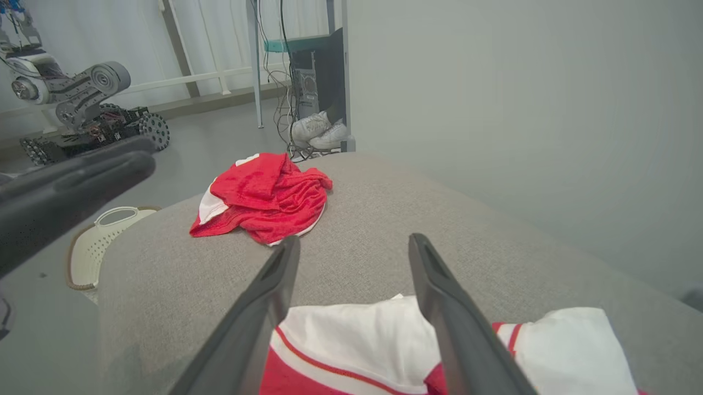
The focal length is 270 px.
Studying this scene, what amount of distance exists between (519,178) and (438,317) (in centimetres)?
63.0

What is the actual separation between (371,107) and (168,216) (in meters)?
0.662

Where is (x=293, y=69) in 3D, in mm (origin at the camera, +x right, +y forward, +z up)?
(-305, 1406, 782)

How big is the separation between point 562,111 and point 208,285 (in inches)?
25.06

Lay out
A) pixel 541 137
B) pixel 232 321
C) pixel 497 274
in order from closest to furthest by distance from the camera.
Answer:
pixel 232 321
pixel 497 274
pixel 541 137

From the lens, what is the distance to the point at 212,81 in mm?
1987

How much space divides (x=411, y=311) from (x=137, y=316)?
0.281m

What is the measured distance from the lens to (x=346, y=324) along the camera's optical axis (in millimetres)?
180

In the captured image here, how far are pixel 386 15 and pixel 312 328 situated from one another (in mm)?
782

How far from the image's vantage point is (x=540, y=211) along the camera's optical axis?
578 millimetres

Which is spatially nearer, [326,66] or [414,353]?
[414,353]

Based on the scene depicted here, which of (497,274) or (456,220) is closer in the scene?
(497,274)

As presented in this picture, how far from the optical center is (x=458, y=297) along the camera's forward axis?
0.074 metres

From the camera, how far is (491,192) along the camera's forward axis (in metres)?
0.652

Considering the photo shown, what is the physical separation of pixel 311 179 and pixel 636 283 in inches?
16.07

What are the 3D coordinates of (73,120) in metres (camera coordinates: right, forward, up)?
(-1.441, 1.341, 0.509)

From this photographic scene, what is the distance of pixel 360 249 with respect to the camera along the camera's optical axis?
0.313m

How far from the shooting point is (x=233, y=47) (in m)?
1.938

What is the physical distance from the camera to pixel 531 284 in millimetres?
270

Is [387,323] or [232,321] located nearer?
[232,321]

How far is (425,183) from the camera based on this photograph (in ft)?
1.550

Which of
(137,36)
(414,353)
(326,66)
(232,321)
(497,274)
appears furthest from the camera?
(137,36)

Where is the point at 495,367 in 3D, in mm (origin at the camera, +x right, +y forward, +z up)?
(31, 57, -32)
